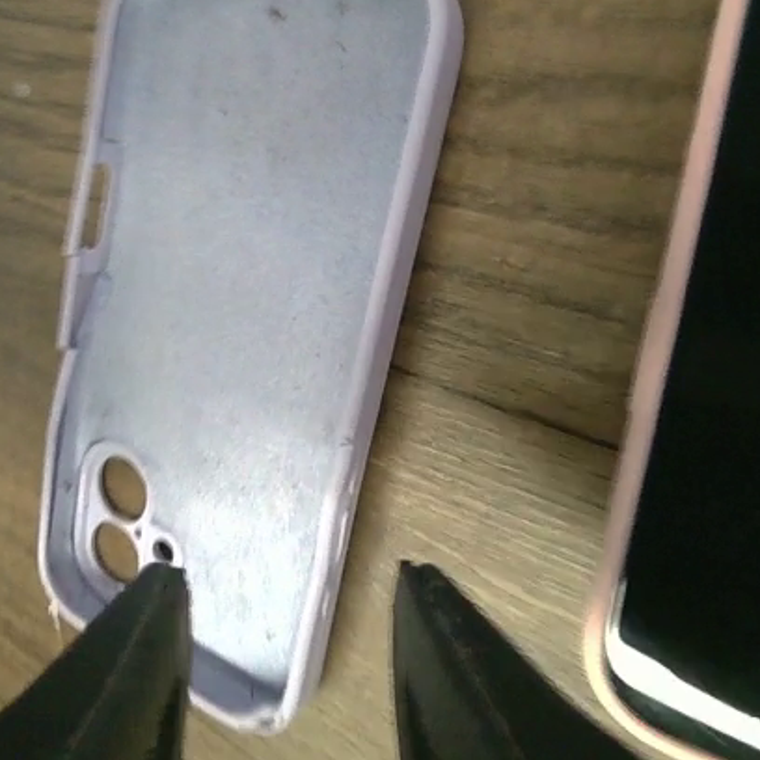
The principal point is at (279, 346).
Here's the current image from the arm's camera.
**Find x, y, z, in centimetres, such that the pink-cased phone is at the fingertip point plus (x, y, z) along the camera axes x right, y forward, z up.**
(5.2, 0.6, 3.7)

